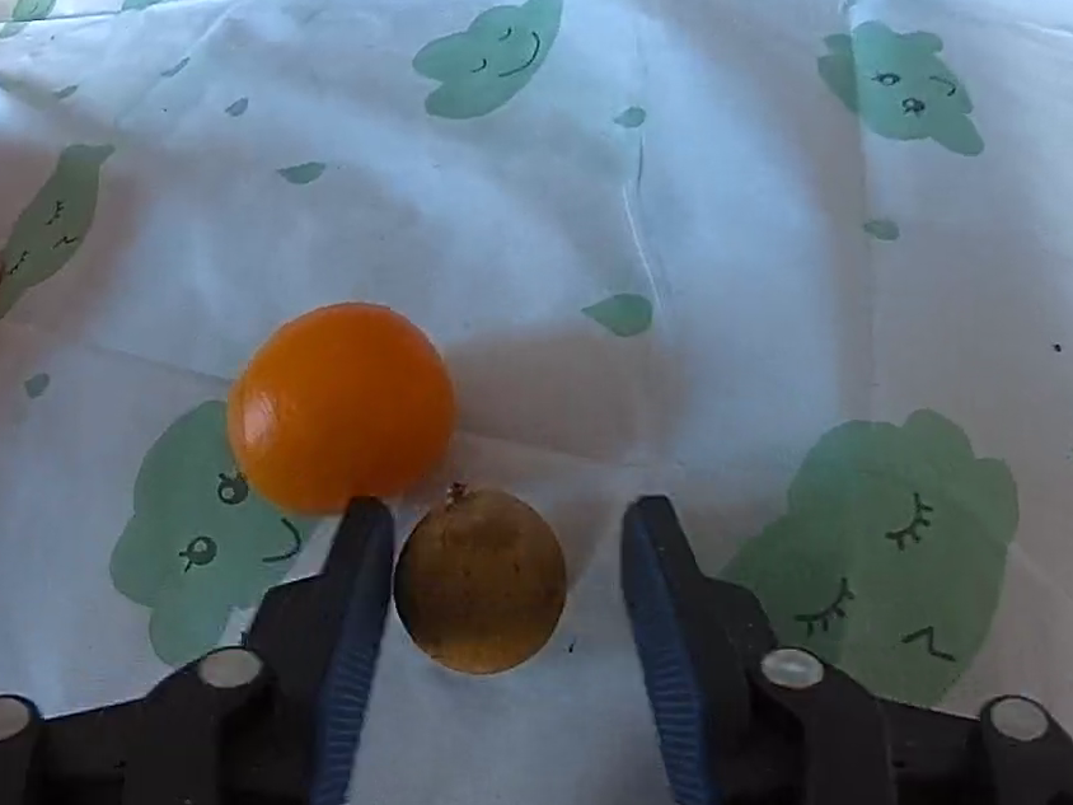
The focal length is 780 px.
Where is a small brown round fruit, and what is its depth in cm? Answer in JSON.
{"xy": [481, 583], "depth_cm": 10.6}
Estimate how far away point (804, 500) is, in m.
0.119
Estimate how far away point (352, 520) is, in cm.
10.6
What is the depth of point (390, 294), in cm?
17.3
